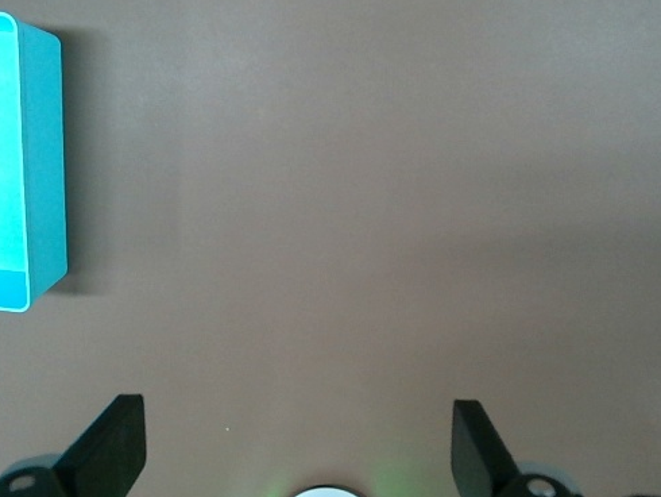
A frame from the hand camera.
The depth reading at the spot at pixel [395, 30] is 595mm.
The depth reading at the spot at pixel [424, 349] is 696mm.
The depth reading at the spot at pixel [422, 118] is 619mm.
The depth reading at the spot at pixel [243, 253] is 670mm.
